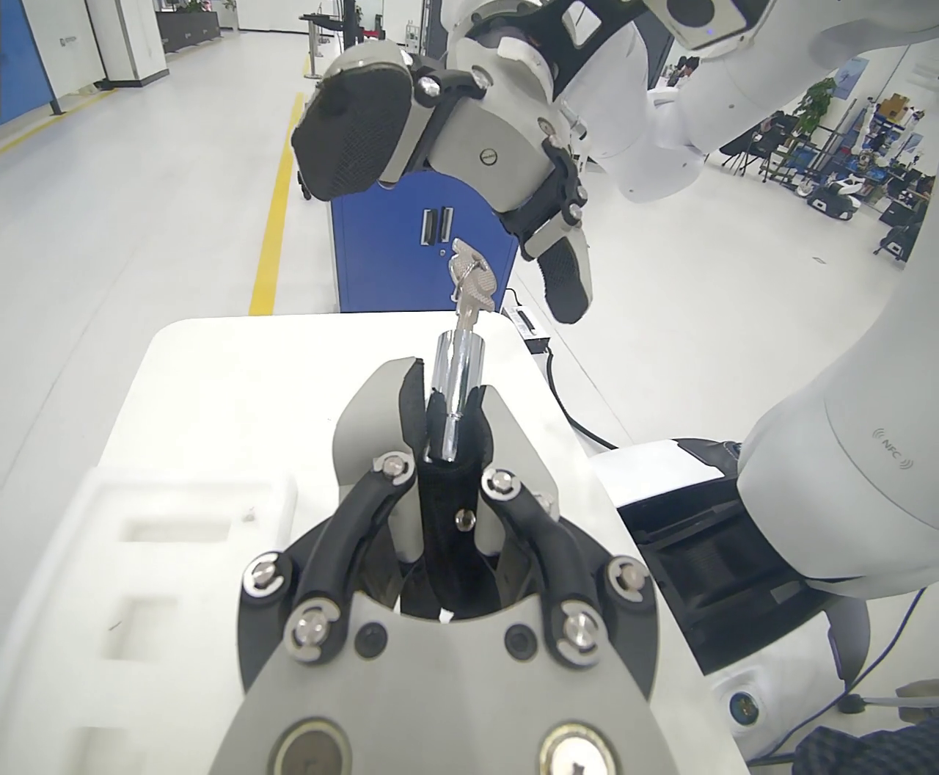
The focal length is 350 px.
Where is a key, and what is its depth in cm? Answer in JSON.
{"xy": [471, 273], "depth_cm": 14.8}
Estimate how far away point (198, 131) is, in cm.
301.7
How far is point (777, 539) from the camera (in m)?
0.405
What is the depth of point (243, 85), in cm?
434.4
